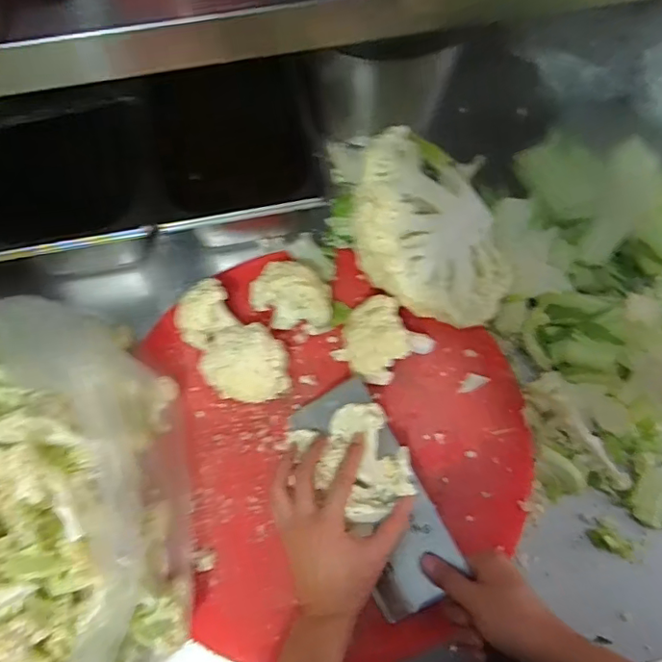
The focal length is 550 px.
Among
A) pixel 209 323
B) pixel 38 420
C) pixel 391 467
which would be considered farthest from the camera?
pixel 209 323

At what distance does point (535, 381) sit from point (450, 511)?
6.02 inches

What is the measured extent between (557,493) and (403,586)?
7.06 inches

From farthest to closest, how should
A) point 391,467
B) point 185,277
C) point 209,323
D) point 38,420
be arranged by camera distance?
1. point 185,277
2. point 209,323
3. point 391,467
4. point 38,420

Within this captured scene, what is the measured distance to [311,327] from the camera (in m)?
0.56

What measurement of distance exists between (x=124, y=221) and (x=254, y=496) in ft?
0.97

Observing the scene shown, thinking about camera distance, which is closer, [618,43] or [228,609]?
[228,609]

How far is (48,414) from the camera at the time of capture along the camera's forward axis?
428 mm

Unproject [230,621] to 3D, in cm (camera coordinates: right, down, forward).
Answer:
(-8.9, 25.8, 48.8)

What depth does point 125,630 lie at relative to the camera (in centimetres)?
43.0

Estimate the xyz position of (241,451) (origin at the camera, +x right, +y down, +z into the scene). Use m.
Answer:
(-0.087, 0.116, 0.529)

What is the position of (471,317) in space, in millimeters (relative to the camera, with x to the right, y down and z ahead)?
(131, -13, 513)

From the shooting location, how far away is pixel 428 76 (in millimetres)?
619

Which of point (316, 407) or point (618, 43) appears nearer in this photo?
point (316, 407)

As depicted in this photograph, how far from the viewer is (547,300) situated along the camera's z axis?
582 mm

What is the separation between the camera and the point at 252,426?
546mm

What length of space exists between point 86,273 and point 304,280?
248 mm

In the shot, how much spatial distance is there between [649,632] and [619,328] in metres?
0.28

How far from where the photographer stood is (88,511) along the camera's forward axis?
441 millimetres

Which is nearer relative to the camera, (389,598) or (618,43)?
(389,598)

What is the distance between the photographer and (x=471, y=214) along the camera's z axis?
1.736ft

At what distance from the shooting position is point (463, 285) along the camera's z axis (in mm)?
528

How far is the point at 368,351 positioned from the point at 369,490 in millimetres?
125
